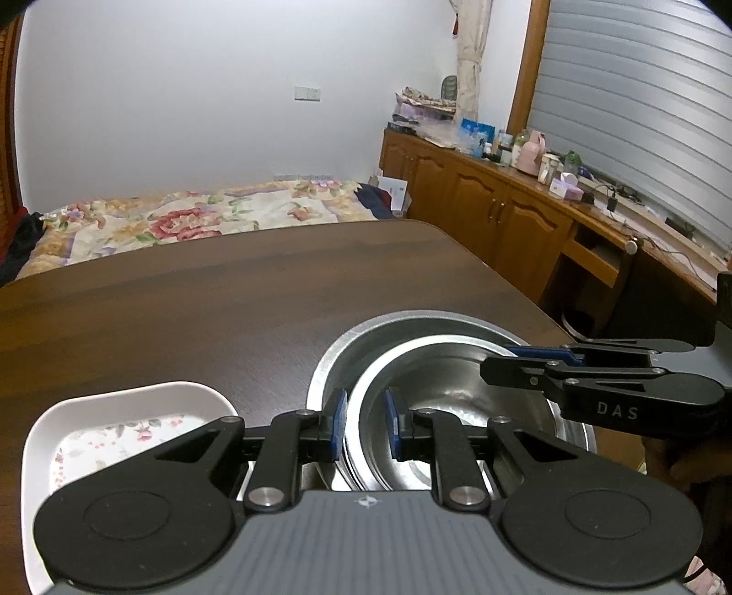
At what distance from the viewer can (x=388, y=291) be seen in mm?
370

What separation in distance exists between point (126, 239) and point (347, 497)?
1.18 metres

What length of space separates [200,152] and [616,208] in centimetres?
230.2

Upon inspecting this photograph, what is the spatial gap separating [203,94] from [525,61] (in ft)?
6.26

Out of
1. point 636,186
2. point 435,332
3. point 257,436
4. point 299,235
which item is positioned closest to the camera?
point 257,436

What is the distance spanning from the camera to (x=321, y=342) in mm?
288

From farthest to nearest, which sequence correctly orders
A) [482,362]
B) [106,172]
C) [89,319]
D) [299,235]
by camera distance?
1. [106,172]
2. [299,235]
3. [89,319]
4. [482,362]

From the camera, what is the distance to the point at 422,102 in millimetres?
1870

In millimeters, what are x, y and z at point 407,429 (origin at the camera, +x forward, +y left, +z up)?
(105, -12, -35)

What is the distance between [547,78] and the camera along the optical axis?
141.8cm

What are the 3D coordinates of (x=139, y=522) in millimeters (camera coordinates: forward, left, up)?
(44, 43, -38)

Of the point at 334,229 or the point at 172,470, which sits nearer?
the point at 172,470

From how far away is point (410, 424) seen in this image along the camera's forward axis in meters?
0.11

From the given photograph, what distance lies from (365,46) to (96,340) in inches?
92.35

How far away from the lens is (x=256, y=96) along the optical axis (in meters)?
1.66

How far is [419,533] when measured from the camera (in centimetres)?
5.1

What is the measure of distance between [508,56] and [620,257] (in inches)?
57.60

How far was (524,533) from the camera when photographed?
0.05 m

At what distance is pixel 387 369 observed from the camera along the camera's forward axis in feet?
0.63

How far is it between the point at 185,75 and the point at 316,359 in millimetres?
2075

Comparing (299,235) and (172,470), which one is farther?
(299,235)

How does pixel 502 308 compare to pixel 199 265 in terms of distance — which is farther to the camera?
pixel 502 308

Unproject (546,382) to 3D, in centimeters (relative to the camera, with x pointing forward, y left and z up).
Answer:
(16.8, -9.6, -3.5)
